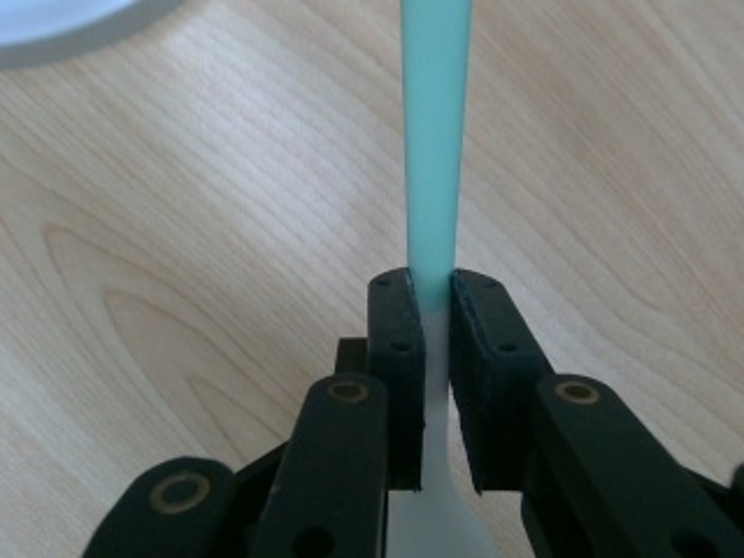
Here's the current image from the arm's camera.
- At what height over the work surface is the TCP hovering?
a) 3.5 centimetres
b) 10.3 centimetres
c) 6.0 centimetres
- c
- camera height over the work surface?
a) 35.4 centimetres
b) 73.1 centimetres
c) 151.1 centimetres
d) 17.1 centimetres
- d
